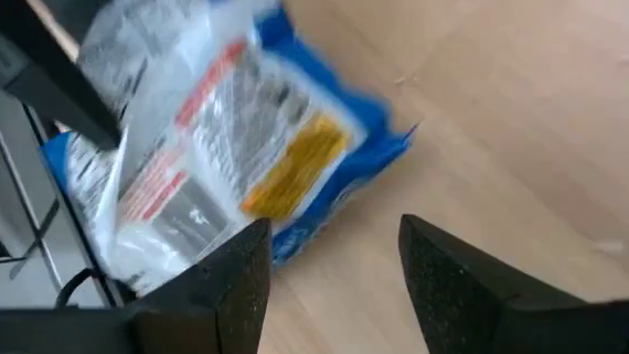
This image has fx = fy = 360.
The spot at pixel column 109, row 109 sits 12 centimeters from the camera.
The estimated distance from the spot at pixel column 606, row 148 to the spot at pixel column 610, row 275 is 4 centimeters.
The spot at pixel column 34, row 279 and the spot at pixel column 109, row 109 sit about 192 centimeters from each other.
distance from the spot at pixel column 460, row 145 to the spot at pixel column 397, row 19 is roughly 5 centimeters
